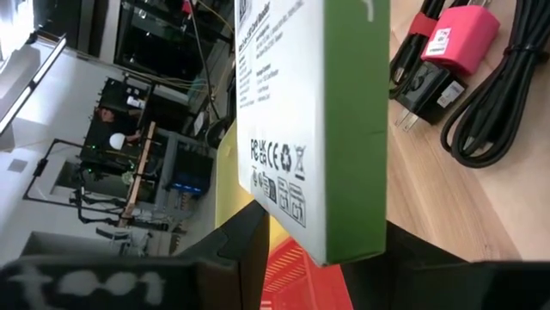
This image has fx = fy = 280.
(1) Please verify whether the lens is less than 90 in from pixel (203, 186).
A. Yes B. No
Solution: B
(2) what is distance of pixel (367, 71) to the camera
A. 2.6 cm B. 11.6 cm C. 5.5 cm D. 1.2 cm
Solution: C
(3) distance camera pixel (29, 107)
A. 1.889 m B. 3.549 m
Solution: B
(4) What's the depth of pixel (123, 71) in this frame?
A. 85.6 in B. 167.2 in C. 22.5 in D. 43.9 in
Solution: B
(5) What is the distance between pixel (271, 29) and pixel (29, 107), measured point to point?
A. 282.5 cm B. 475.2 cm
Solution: B
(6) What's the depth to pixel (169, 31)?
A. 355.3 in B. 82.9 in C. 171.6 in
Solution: C
